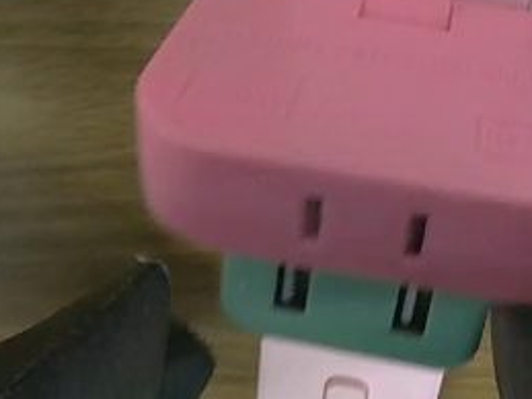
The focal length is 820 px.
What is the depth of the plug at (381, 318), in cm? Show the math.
Actual span ≈ 3.9 cm
Edge pixels: (223, 290), (482, 337)
Span in the image = √((482 - 223)² + (337 - 290)²) = 263 px
Depth = focal length · actual span / span in the image = 820 · 3.9 / 263 = 12.2 cm
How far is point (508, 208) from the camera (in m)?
0.095
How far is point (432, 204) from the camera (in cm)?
9.6
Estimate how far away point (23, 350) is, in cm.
10.0
